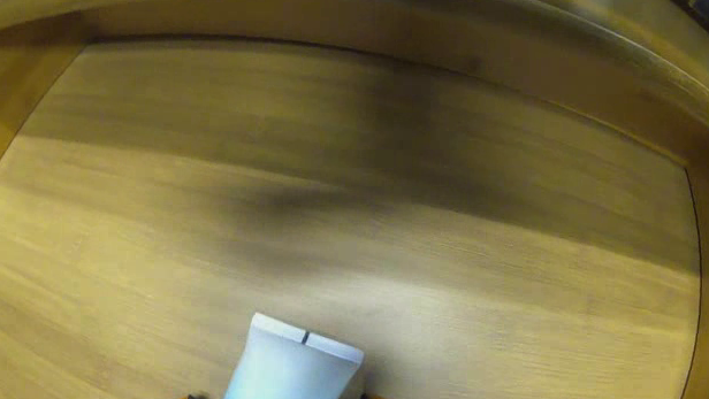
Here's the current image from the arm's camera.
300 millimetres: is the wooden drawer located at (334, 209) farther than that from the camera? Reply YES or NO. NO
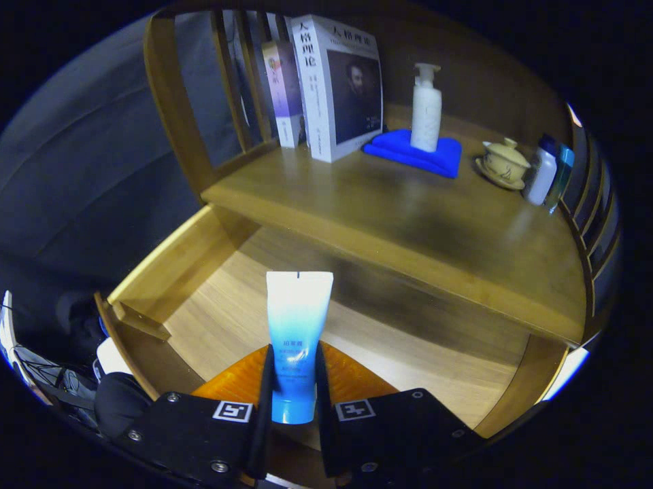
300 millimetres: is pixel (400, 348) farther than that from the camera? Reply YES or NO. NO
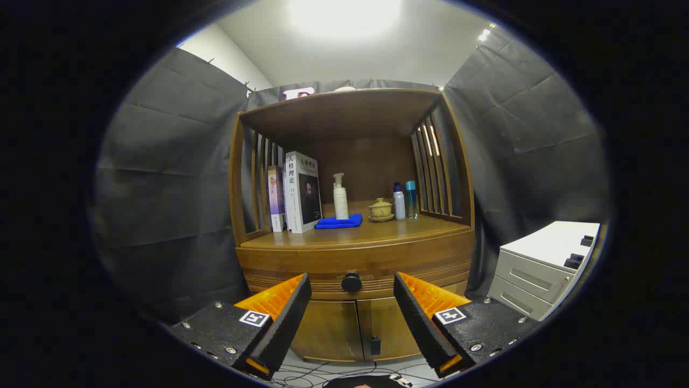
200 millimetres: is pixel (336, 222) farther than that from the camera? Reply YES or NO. YES
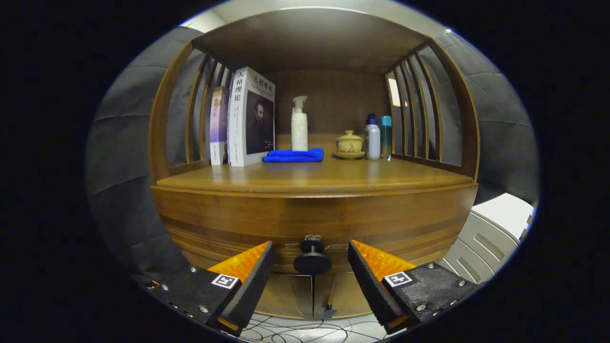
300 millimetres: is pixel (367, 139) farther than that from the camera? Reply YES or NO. YES
